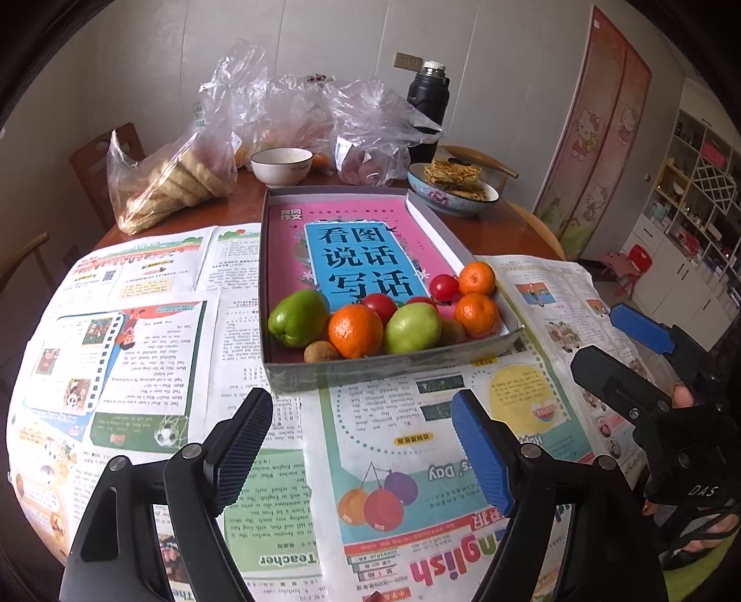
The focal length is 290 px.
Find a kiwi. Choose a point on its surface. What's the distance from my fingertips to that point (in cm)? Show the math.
Where the fingertips would meet: at (364, 391), depth: about 13.1 cm
Kiwi: at (317, 352), depth: about 20.0 cm
Forward = object depth - fingertip depth = 20.0 - 13.1 = 6.9 cm
Right of the fingertips: about -3.3 cm
Down from the fingertips: about -1.0 cm
Straight-line distance = sqrt(forward^2 + right^2 + down^2) = sqrt(6.9^2 + (-3.3)^2 + (-1.0)^2) = 7.7 cm
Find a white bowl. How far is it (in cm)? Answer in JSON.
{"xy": [276, 168], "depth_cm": 41.2}
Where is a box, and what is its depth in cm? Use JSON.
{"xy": [417, 226], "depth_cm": 39.7}
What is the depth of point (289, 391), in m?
0.210
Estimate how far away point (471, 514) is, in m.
0.155
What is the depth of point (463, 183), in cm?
44.4
